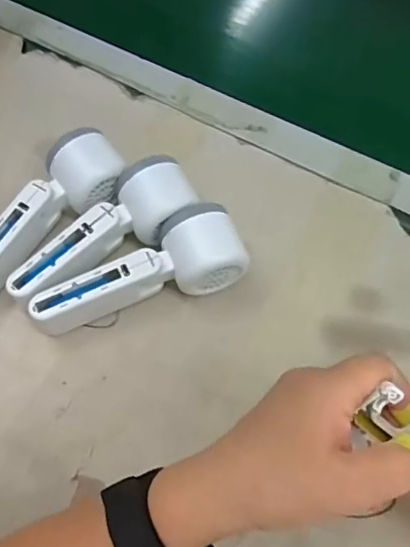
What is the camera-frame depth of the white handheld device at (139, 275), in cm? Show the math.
Opposite edges: (38, 329), (236, 228)
True span parallel to the image plane ≈ 17.2 cm
Apparent span = sqrt((236 - 38)^2 + (329 - 228)^2) = 222 px
Focal length ≈ 500 px
Distance = focal length * true span / apparent span = 500 * 17.2 / 222 = 38.7 cm
